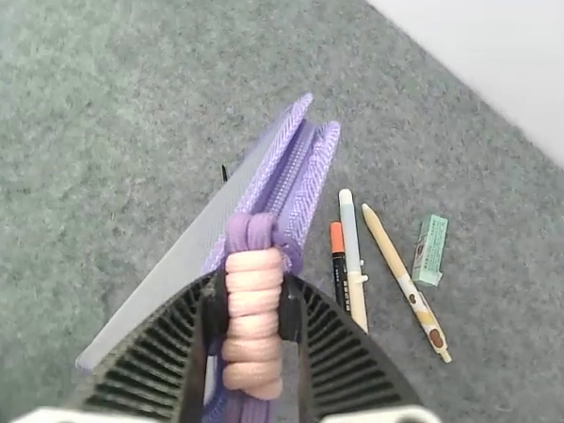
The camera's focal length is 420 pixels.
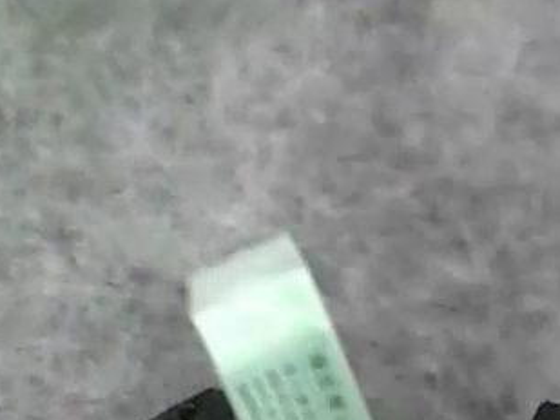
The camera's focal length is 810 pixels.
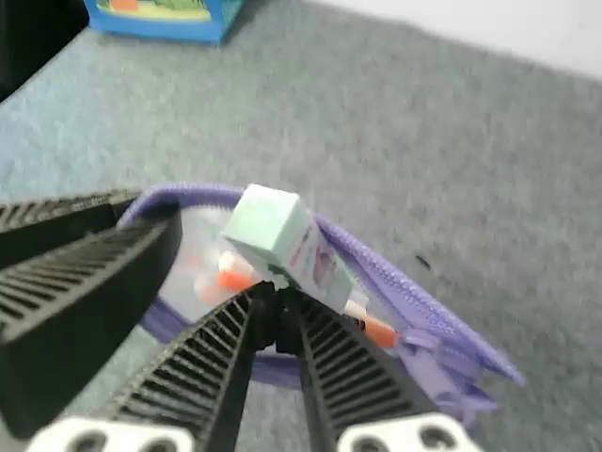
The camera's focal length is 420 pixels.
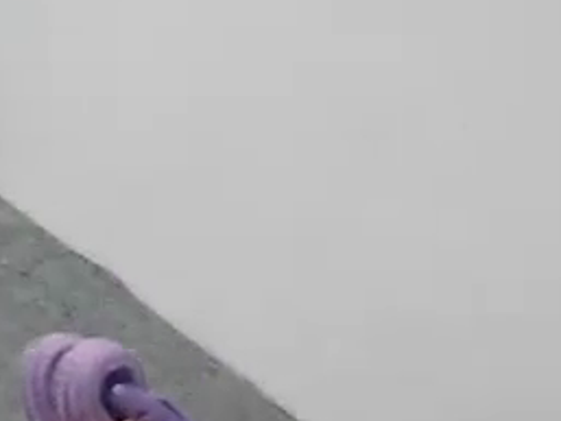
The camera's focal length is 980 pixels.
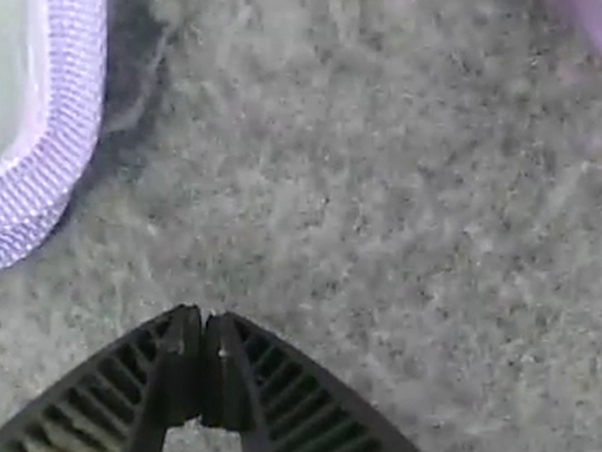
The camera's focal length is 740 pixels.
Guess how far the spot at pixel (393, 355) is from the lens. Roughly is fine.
That's 14 cm.
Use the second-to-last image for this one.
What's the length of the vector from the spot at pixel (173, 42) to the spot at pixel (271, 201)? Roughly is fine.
Approximately 10 cm.
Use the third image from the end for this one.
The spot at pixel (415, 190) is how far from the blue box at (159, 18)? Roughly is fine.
My estimate is 36 cm.
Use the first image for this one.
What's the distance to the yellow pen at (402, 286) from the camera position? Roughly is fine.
It's roughly 35 cm from the lens.
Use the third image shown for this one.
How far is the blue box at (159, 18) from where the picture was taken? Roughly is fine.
Its depth is about 48 cm.
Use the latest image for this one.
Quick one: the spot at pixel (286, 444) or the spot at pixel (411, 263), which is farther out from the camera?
The spot at pixel (411, 263), it's more distant.
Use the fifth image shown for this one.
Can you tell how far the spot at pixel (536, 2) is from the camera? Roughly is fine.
Estimated at 15 cm.
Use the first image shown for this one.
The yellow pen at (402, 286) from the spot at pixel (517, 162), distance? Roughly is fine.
17 cm or so.
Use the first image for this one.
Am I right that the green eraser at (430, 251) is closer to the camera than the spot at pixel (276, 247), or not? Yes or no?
no
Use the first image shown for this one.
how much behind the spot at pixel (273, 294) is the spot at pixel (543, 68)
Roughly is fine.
By about 23 cm.
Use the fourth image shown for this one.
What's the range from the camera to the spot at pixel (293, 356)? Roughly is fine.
Roughly 52 cm from the viewpoint.
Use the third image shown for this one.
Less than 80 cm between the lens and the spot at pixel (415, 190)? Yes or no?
yes
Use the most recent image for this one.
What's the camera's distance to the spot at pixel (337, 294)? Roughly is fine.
About 14 cm.
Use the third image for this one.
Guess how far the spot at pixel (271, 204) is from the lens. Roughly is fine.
Somewhere near 12 cm.
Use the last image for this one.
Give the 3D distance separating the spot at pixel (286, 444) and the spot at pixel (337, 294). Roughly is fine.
About 4 cm apart.
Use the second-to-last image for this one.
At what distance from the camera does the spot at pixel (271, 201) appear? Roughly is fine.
Approximately 51 cm.
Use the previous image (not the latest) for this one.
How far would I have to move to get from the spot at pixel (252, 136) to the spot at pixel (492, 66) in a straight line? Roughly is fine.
Best guess: 12 cm.
